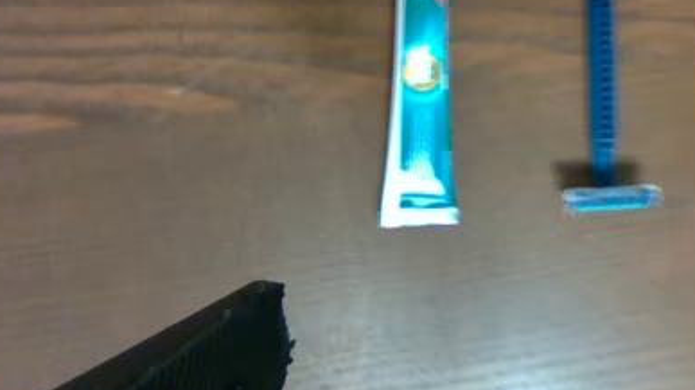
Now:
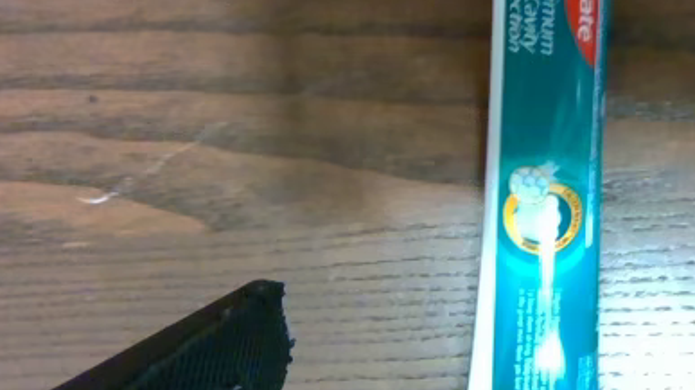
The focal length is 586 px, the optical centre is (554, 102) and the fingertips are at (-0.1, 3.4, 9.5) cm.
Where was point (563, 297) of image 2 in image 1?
[432, 115]
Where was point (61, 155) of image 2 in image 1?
[157, 67]
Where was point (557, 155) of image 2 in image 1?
[428, 43]
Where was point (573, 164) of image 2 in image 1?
[435, 47]
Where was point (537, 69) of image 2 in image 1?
[419, 4]
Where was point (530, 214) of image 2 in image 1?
[417, 71]
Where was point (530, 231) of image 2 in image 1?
[417, 79]
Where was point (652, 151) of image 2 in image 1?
[470, 57]
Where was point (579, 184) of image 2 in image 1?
[439, 57]
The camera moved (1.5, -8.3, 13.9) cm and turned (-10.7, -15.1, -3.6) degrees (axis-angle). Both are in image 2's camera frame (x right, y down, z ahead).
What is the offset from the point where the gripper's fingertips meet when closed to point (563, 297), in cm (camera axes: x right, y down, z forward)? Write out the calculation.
In image 1: (432, 115)
Lens distortion: small
Corrected for the turn = (432, 115) rotated by (10.7, 15.1, 3.6) degrees = (591, 2)
Parallax in y = 2 − 297 = -295 px
Pixels from centre = 2 − 102 = -100 px
Depth = (focal length × move down − pixels from centre × move ahead) ÷ parallax = (586 × (-8.3) − (-100) × 13.9) ÷ (-295) = (-4863.8 − (-1390)) ÷ (-295) = -3473.8 ÷ (-295) = 11.8 cm
Right of the camera = (x − centre x) × depth ÷ focal length = (563 − 554) × 11.8 ÷ 586 = 0.2 cm
Down from the camera = (y − centre y) × depth ÷ focal length = (297 − 102) × 11.8 ÷ 586 = 3.9 cm
From the fingertips = (right, down, depth) − fingertips = (0.2, 3.9, 11.8) − (-0.1, 3.4, 9.5) = (0.3, 0.5, 2.3) cm
Between the fingers? no
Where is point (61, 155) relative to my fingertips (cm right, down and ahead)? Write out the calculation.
In image 1: (157, 67)
Lens distortion: small
Corrected for the turn = (157, 67) rotated by (10.7, 15.1, 3.6) degrees = (350, -52)
Parallax in x = 350 − 61 = 289 px
Pixels from centre = 350 − 554 = -204 px
Depth = (focal length × move right − pixels from centre × move ahead) ÷ parallax = (586 × 1.5 − (-204) × 13.9) ÷ 289 = (879 − (-2835.6)) ÷ 289 = 3714.6 ÷ 289 = 12.9 cm
Right of the camera ≈ -11.0 cm
Down from the camera ≈ 1.2 cm
From the fingertips = (right, down, depth) − fingertips = (-11.0, 1.2, 12.9) − (-0.1, 3.4, 9.5) = (-10.9, -2.2, 3.4) cm
Between the fingers? no
